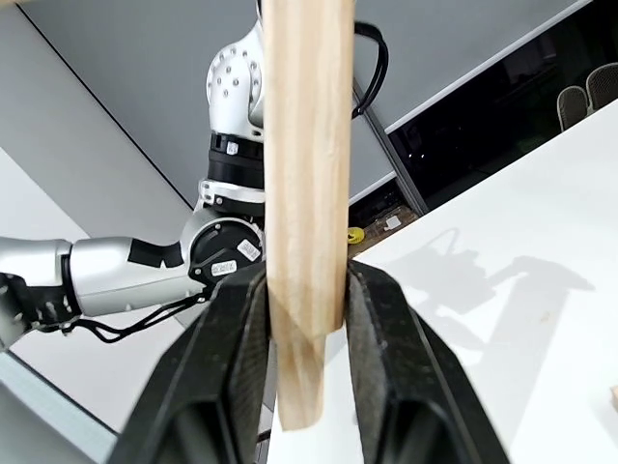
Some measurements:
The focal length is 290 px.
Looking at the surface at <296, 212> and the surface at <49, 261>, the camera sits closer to the surface at <296, 212>.
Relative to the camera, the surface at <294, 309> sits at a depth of 8.8 centimetres.
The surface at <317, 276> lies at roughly 8.6 centimetres from the camera.
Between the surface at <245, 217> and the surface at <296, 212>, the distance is 19.0 centimetres.
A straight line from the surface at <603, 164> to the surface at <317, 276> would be 45.8 centimetres long.
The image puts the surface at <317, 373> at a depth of 9.4 centimetres.
